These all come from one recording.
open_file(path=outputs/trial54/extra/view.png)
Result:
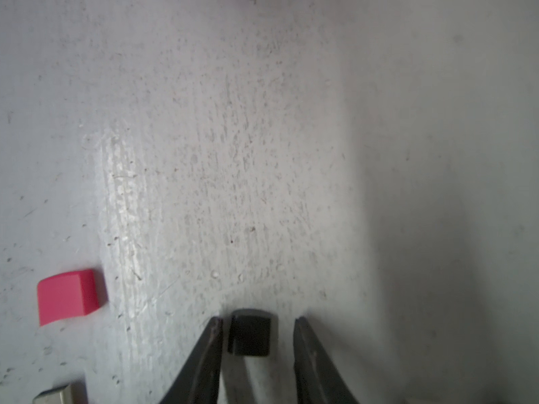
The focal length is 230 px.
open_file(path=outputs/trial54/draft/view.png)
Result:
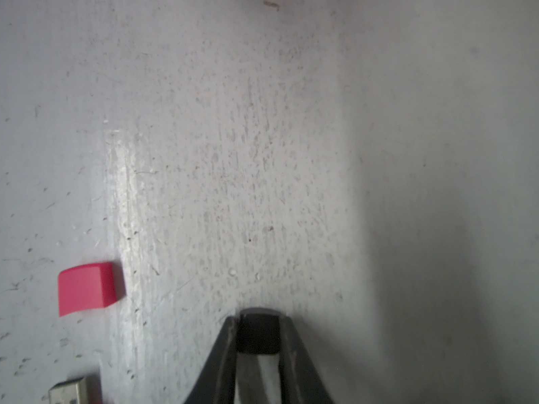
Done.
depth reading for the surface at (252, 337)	93 mm
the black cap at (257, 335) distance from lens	93 mm
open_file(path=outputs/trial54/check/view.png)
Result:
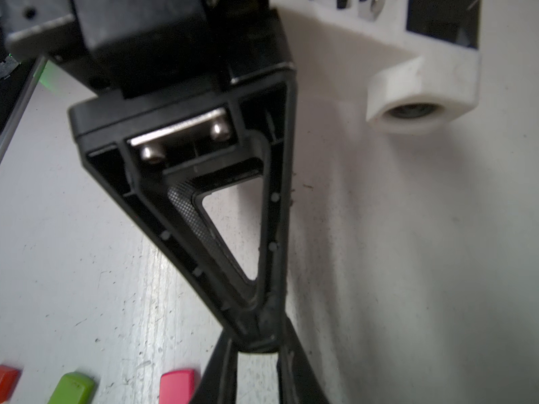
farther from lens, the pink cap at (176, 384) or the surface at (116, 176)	The pink cap at (176, 384)
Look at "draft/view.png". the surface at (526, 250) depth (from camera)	111 mm
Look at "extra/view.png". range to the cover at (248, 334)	93 mm
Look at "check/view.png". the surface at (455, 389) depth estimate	133 mm
